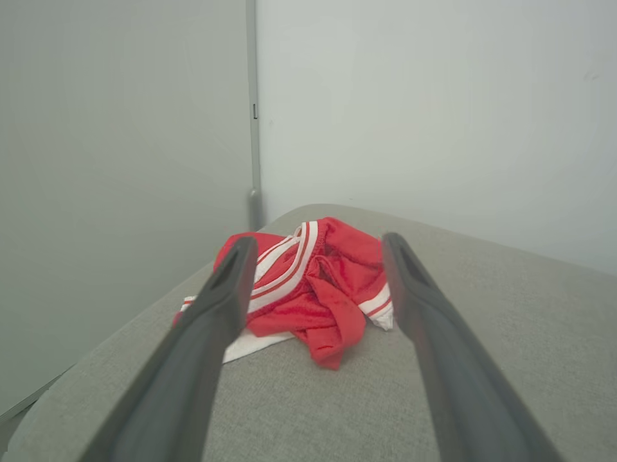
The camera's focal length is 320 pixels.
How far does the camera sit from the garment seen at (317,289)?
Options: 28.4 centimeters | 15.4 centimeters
28.4 centimeters

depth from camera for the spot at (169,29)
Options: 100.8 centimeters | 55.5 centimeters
55.5 centimeters

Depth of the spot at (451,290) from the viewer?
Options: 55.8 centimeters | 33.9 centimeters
33.9 centimeters

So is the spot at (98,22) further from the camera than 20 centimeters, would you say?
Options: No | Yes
Yes

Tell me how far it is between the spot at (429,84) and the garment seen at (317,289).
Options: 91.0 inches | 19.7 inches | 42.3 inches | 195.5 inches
19.7 inches

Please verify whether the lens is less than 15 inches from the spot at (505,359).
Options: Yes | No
Yes

